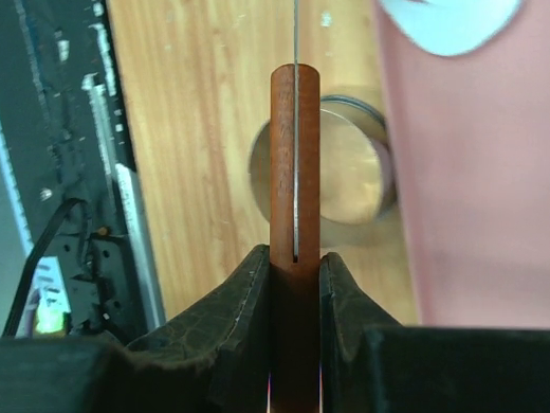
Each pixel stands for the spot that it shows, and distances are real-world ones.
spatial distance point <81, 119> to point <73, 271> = 5 inches
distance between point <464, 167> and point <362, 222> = 2 inches
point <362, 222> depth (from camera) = 9 inches
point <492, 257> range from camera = 8 inches
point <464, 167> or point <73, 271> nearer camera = point <464, 167>
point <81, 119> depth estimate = 12 inches
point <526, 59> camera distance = 7 inches
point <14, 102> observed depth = 13 inches
